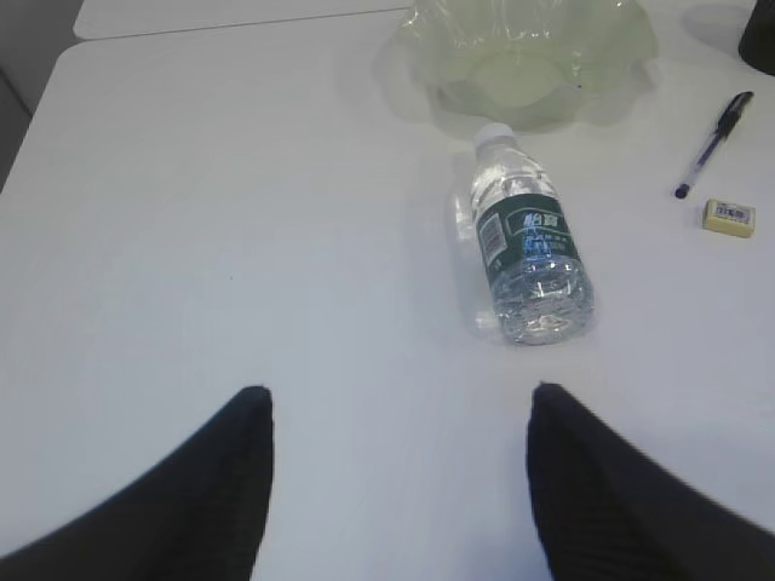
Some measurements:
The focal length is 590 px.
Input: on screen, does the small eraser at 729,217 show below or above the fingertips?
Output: Above
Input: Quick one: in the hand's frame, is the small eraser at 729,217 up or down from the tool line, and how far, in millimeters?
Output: 47 down
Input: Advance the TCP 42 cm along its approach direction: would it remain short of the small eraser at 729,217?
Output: No
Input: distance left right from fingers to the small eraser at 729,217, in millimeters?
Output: 241 right
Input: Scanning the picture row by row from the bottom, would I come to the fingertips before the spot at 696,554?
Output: No
